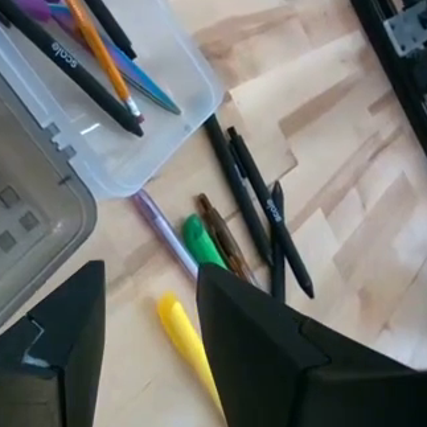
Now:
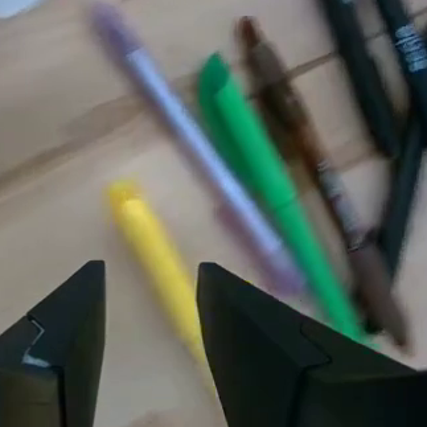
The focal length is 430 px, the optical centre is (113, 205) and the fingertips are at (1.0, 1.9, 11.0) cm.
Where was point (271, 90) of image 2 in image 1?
[218, 231]
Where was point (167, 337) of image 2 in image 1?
[191, 385]
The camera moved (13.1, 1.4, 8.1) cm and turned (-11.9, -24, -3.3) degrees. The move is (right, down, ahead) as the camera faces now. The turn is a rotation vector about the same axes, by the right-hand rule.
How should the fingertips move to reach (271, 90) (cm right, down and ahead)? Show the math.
In image 1: (218, 231)
Lens distortion: small
Corrected for the turn = (218, 231) rotated by (11.9, 24, 3.3) degrees = (449, 149)
Disparity in x = 449 - 271 = 178 px
Pixels from centre = 449 - 113 = 336 px
Depth = (focal length * move right - pixels from centre * move ahead) / disparity = (430 * 13.1 - 336 * 8.1) / 178 = (5633 - 2721.6) / 178 = 2911.4 / 178 = 16.4 cm
Right of the camera = (x - centre x) * depth / focal length = (271 - 113) * 16.4 / 430 = 6.0 cm
Down from the camera = (y - centre y) * depth / focal length = (90 - 205) * 16.4 / 430 = -4.4 cm
From the fingertips = (right, down, depth) - fingertips = (6.0, -4.4, 16.4) - (1.0, 1.9, 11.0) = (5.0, -6.3, 5.4) cm
Would closing now pinch that exact spot? no
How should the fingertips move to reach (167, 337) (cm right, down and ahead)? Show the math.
In image 1: (191, 385)
Lens distortion: small
Corrected for the turn = (191, 385) rotated by (11.9, 24, 3.3) degrees = (382, 318)
Disparity in x = 382 - 167 = 215 px
Pixels from centre = 382 - 113 = 269 px
Depth = (focal length * move right - pixels from centre * move ahead) / disparity = (430 * 13.1 - 269 * 8.1) / 215 = (5633 - 2178.9) / 215 = 3454.1 / 215 = 16.1 cm
Right of the camera = (x - centre x) * depth / focal length = (167 - 113) * 16.1 / 430 = 2.0 cm
Down from the camera = (y - centre y) * depth / focal length = (337 - 205) * 16.1 / 430 = 4.9 cm
From the fingertips = (right, down, depth) - fingertips = (2.0, 4.9, 16.1) - (1.0, 1.9, 11.0) = (1.0, 3.0, 5.1) cm
Would closing now pinch that exact spot? no
